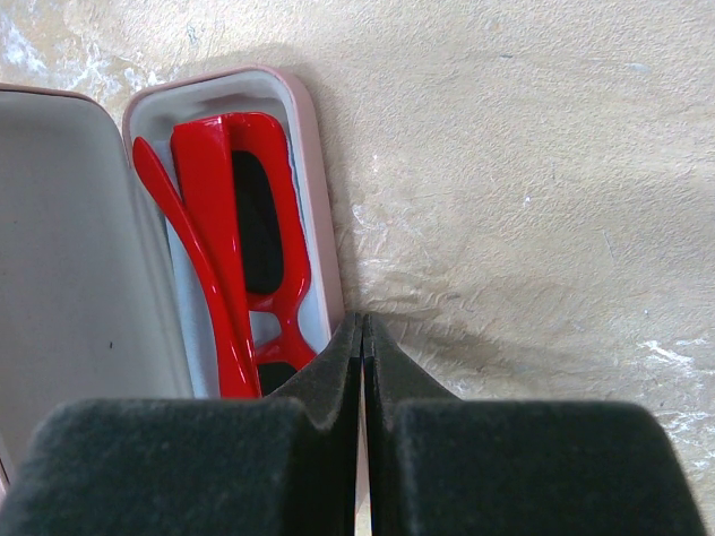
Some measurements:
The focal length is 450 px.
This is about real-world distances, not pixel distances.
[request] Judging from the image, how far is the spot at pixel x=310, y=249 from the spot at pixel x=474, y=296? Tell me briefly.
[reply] roughly 0.053 metres
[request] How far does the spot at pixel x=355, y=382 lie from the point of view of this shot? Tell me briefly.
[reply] 0.092 metres or so.
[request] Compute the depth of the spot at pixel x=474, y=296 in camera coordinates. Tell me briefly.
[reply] Around 0.137 metres.
